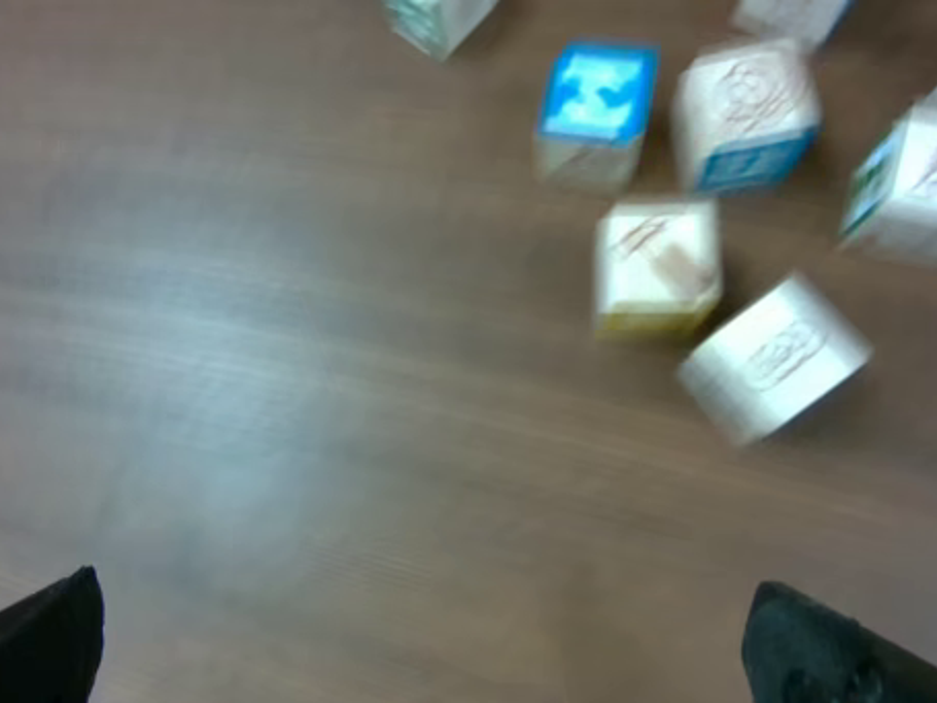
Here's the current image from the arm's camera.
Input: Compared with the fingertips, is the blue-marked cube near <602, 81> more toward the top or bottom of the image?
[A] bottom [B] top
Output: [B]
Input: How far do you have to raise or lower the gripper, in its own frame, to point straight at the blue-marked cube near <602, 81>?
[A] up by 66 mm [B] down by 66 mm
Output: [A]
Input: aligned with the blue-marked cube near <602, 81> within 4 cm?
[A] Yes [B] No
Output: [B]
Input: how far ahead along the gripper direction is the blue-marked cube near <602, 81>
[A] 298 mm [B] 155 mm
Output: [B]
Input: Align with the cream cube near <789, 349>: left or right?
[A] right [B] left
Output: [A]
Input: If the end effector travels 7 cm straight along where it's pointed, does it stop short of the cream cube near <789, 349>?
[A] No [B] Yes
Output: [B]
